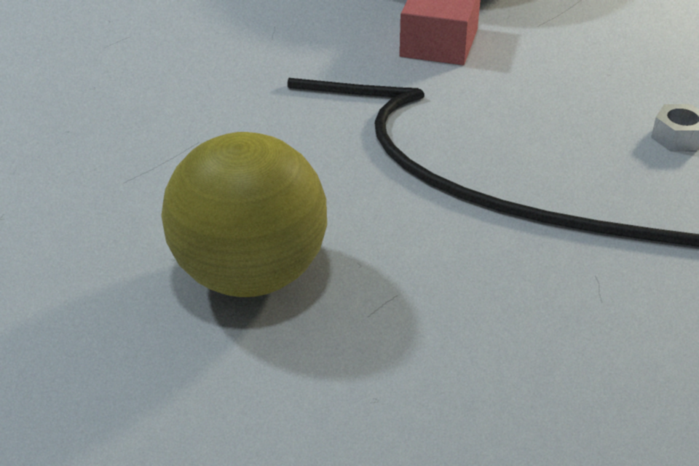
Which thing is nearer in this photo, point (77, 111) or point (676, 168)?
point (676, 168)

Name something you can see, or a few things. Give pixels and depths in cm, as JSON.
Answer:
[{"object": "block", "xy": [438, 30], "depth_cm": 58.8}, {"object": "nut", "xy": [677, 127], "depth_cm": 52.2}]

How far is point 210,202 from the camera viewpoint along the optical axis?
0.399 metres

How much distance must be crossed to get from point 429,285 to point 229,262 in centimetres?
10.0

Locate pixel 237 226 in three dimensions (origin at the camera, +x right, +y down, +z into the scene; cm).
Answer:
(-4.6, -0.3, 39.8)

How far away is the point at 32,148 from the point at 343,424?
0.846 ft

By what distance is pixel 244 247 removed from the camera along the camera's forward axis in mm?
400

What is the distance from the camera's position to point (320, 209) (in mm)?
420

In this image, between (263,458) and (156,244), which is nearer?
(263,458)

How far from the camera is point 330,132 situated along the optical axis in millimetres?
545

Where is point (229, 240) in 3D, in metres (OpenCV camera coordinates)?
(-0.049, 0.003, 0.399)

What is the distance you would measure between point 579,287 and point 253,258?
153mm

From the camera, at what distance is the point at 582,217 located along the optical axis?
47.8 centimetres

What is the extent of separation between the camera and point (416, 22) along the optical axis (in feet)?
1.932

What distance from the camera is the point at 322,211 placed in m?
0.423

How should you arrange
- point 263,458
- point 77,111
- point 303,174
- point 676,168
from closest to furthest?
point 263,458 → point 303,174 → point 676,168 → point 77,111

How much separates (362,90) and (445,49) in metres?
0.063

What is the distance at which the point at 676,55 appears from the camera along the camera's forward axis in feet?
1.987
